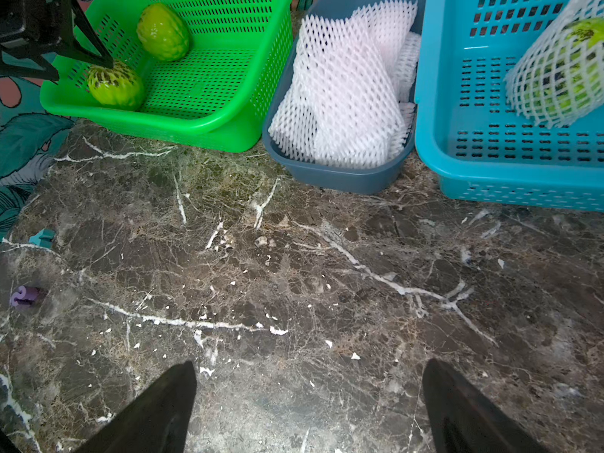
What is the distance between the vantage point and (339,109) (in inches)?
9.92

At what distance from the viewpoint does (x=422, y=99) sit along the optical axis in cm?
20.0

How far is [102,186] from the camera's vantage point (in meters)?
0.433

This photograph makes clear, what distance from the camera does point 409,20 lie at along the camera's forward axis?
0.973ft

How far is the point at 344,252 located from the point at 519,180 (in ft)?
0.540

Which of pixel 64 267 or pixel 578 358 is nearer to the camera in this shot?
pixel 578 358

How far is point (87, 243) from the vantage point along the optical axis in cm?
40.1

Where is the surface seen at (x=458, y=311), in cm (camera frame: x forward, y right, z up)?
(23.9, 15.0, -7.6)

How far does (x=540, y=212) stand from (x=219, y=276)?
0.353 m

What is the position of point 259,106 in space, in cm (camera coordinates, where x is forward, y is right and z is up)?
(32.9, -5.4, 14.3)

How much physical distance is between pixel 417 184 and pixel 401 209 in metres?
0.034

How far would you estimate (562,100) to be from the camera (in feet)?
0.752

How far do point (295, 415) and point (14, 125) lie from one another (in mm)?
680

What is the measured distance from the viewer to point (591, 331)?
20.8 centimetres

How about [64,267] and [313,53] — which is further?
[64,267]

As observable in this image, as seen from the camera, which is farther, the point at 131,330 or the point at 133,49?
the point at 133,49

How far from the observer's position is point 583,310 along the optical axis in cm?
21.4
